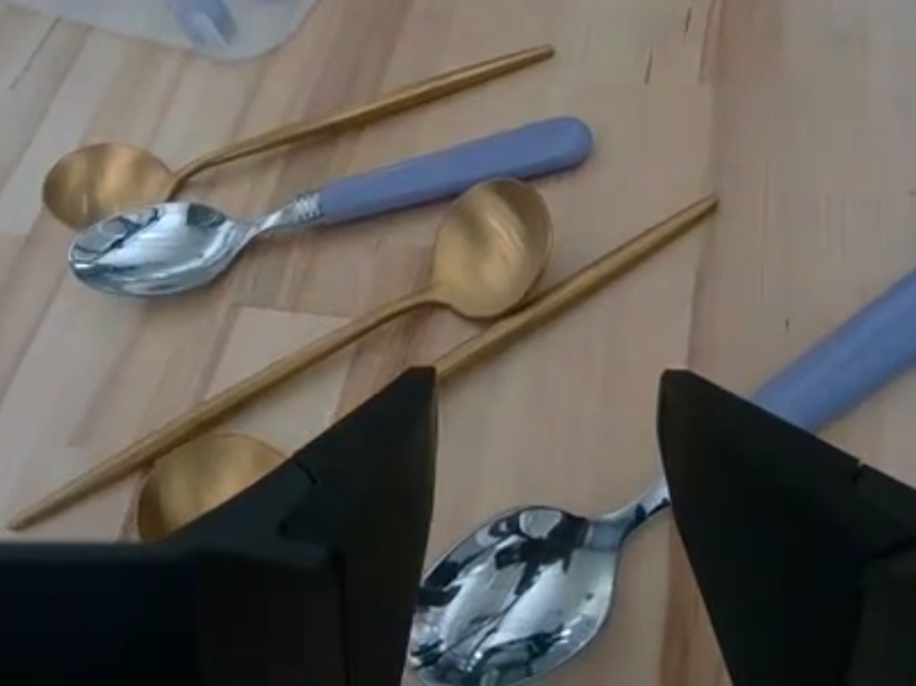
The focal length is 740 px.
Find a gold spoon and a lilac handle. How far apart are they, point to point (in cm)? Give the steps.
Gold spoon: pixel (110, 176), depth ~ 24.7 cm
Lilac handle: pixel (541, 149), depth ~ 22.9 cm
Difference across the image ~ 14.4 cm
Depth difference = 24.7 - 22.9 = 1.8 cm
Straight-line distance = sqrt(difference across the image**2 + depth difference**2) = sqrt(14.4**2 + 1.8**2) = 14.5 cm
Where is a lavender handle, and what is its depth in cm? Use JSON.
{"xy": [201, 12], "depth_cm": 28.8}
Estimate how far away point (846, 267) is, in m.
0.199
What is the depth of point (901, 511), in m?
0.065
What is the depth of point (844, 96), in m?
0.224
